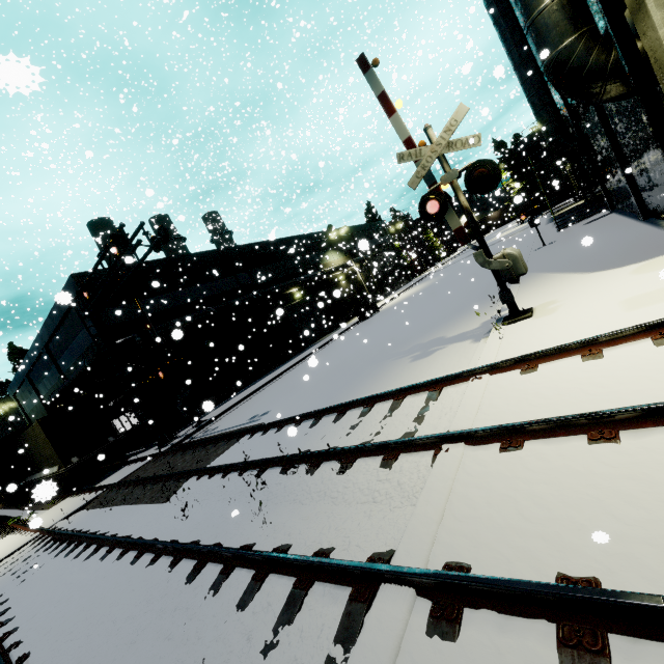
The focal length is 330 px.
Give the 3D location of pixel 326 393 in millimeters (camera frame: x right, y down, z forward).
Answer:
(-204, 2209, 11883)

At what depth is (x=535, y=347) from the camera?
6.13 metres

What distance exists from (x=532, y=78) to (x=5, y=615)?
2698cm

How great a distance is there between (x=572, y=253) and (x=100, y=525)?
708 inches

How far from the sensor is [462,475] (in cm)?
379

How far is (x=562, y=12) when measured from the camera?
6230 millimetres

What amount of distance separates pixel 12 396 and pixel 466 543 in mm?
50257

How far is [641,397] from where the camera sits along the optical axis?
11.6 ft

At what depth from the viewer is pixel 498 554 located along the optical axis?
8.78ft

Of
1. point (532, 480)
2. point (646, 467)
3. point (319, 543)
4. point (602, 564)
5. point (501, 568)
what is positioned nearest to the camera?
point (602, 564)

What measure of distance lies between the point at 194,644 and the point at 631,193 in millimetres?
16710

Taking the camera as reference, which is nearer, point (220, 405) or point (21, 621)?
point (21, 621)

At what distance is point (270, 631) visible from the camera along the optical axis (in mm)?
3162

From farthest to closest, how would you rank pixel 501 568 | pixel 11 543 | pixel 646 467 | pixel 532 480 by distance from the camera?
pixel 11 543, pixel 532 480, pixel 646 467, pixel 501 568

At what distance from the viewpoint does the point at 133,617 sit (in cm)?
451

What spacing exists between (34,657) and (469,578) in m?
6.42

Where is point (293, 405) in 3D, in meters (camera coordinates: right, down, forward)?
(-1.50, 2.82, 12.80)

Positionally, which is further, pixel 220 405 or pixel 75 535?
pixel 220 405

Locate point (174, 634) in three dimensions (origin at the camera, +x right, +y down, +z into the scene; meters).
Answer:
(-1.79, 3.45, 3.79)

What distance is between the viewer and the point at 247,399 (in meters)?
19.9

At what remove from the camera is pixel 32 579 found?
26.4ft

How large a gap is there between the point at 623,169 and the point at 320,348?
20.1 meters

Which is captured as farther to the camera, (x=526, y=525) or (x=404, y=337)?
(x=404, y=337)
